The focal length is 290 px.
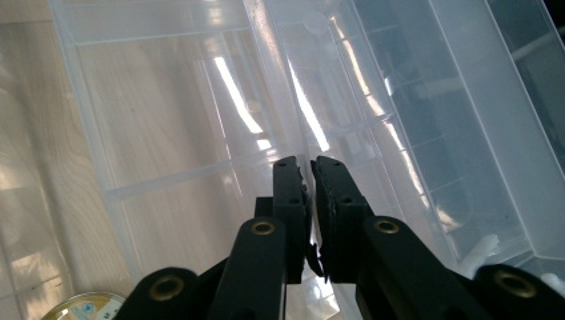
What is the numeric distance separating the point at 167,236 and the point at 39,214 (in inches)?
3.79

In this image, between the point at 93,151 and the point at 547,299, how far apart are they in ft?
0.94

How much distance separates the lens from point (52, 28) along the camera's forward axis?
0.25 meters

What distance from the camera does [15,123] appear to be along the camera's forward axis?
0.753ft

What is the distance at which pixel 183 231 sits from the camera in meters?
0.25

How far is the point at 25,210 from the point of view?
0.722 ft

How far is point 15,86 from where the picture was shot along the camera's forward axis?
23.5 centimetres

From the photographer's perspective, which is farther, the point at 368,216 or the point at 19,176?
the point at 19,176

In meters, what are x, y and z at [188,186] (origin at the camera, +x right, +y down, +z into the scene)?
(-0.084, 0.023, 0.261)

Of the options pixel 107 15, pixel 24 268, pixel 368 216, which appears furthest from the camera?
pixel 107 15

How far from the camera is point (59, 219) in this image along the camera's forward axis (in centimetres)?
22.6

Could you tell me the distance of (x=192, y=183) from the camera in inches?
10.32

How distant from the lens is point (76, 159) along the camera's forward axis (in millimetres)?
238

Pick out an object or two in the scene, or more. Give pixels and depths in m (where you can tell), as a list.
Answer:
- clear ridge [297, 126]
- round tin [83, 306]: 0.220 m

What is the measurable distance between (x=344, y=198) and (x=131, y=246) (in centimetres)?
21.9

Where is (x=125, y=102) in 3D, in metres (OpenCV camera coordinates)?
(-0.143, -0.054, 0.266)

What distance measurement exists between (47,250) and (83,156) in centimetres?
7.6

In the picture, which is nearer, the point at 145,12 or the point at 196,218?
the point at 196,218
